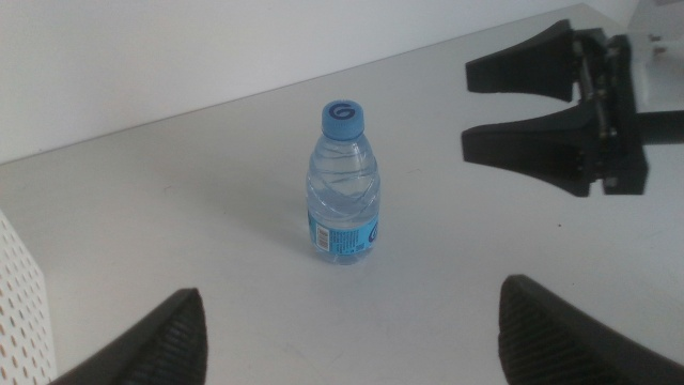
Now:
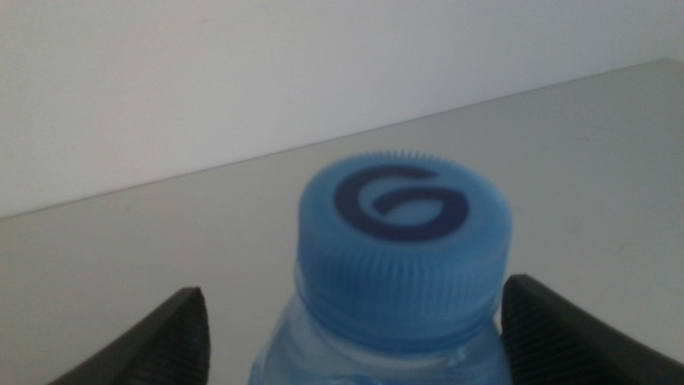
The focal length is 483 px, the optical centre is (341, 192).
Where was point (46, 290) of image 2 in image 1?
[199, 157]
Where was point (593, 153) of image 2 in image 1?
hidden
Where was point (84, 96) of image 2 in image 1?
[204, 58]
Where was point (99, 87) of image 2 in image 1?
[212, 52]
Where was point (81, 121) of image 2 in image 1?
[202, 70]
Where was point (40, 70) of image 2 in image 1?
[184, 46]
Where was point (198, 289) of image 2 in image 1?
on the gripper
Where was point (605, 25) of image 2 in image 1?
out of view
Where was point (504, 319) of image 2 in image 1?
on the gripper
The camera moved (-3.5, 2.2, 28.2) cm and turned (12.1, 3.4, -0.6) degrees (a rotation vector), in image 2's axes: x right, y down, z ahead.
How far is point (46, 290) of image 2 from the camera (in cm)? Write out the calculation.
Match in image 1: (199, 157)
Lens distortion: small
Without the rotation = (199, 157) rotated by (-12.1, -3.4, 0.6) degrees = (166, 258)
Shift in x = 166 - 46 = 120 px
Pixels from centre = 166 - 341 = -175 px
Depth = (focal length × move right - pixels from centre × move ahead) / shift = (483 × (-3.5) - (-175) × 28.2) / 120 = (-1690.5 - (-4935)) / 120 = 3244.5 / 120 = 27.0 cm
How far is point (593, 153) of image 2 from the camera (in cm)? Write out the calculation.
Match in image 1: hidden, so can't triangulate
Depth by eye ≈ 41.5 cm
